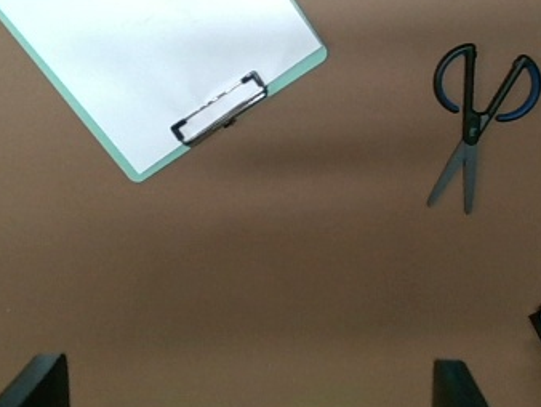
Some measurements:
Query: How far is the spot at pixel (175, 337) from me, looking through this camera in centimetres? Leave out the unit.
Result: 67
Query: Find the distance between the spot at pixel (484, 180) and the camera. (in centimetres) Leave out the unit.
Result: 59
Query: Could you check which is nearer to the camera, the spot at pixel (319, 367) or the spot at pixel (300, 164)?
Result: spot at pixel (300, 164)
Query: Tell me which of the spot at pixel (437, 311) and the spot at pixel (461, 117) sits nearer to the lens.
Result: spot at pixel (461, 117)
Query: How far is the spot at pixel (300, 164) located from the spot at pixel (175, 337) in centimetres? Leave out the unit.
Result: 23
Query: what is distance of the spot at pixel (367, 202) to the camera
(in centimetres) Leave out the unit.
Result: 60
